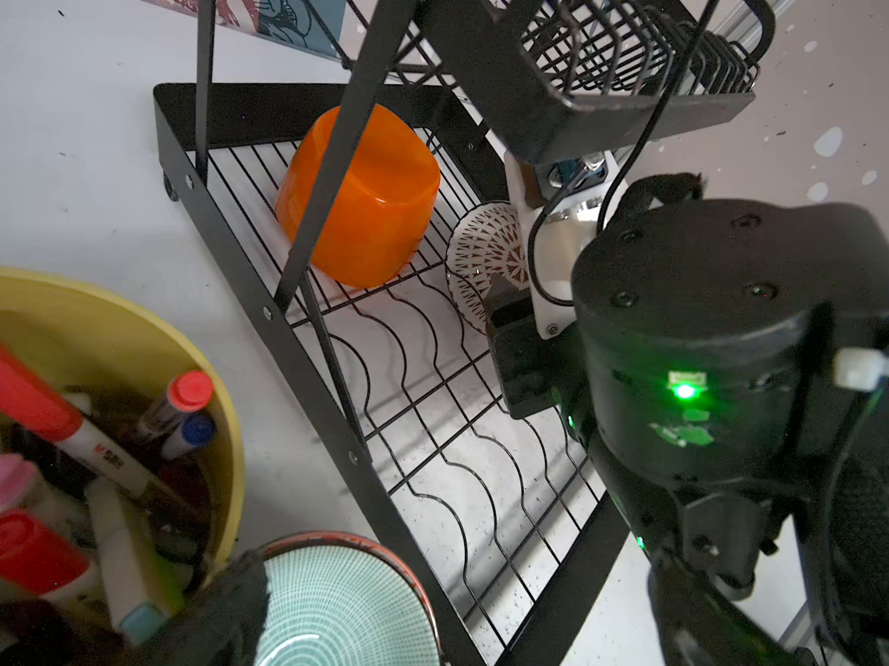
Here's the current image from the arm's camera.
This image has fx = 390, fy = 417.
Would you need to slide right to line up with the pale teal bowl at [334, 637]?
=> no
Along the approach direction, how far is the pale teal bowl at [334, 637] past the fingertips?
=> approx. 0.055 meters
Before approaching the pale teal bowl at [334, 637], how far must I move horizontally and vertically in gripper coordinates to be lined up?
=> left 0.060 meters and down 0.126 meters
